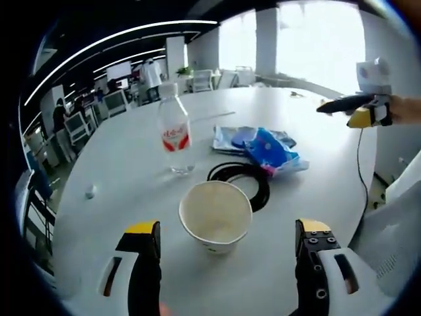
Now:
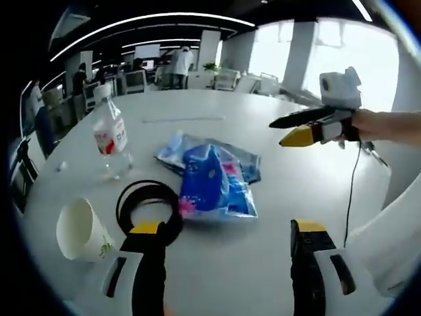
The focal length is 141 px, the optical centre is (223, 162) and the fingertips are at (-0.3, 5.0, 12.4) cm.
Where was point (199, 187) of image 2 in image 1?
[264, 157]
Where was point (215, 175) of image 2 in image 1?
[272, 145]
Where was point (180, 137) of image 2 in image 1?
[219, 130]
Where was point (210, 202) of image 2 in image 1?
[279, 161]
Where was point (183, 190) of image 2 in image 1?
[257, 161]
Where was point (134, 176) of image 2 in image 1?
[201, 167]
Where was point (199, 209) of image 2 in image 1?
[277, 166]
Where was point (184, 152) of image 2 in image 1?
[231, 140]
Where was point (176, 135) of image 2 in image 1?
[216, 129]
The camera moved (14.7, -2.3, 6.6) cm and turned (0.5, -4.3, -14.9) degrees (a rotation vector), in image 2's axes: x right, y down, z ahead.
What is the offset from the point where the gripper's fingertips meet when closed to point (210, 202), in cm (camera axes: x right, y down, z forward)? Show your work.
Match in image 1: (279, 161)
Lens distortion: too large to triangulate
Depth ≈ 17.9 cm
Right of the camera = (x − centre x) × depth ÷ focal length = (210 − 223) × 17.9 ÷ 141 = -1.7 cm
Down from the camera = (y − centre y) × depth ÷ focal length = (202 − 162) × 17.9 ÷ 141 = 5.1 cm
From the fingertips = (right, down, depth) − fingertips = (-1.7, 5.1, 17.9) − (-0.3, 5.0, 12.4) = (-1.4, 0.1, 5.5) cm
Is that point where the fingertips would close? no
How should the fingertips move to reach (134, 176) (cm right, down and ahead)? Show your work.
Match in image 1: (201, 167)
Lens distortion: too large to triangulate
Depth ≈ 23.6 cm
Right of the camera ≈ -17.5 cm
Down from the camera ≈ 2.6 cm
From the fingertips = (right, down, depth) − fingertips = (-17.5, 2.6, 23.6) − (-0.3, 5.0, 12.4) = (-17.2, -2.4, 11.2) cm
Is that point where the fingertips would close? no
